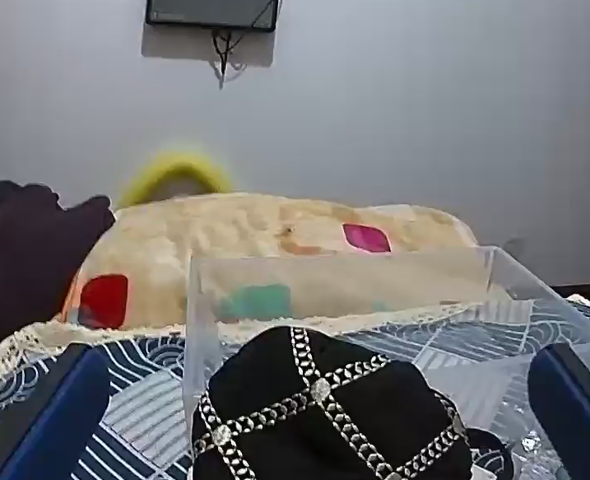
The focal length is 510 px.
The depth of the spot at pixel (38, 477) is 8.0cm.
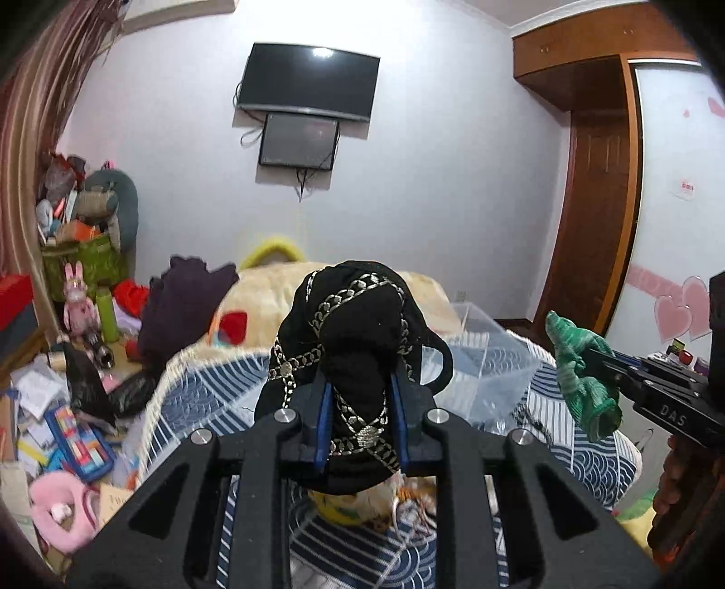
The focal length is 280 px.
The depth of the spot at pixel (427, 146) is 149.4cm.
